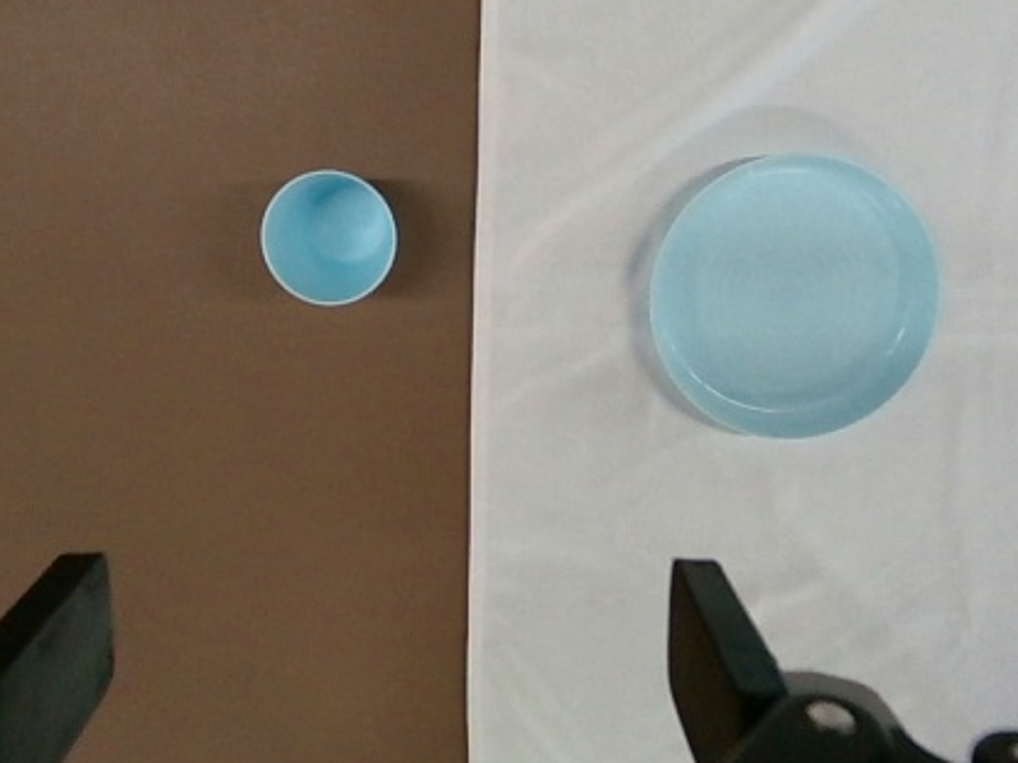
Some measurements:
Question: Hey, how wide's the blue plate seen at [793, 293], in millimetres? Digits only.
Answer: 187

Question: what is distance of the blue plate seen at [793, 293] to the camera
Answer in millimetres. Digits only.
Answer: 619

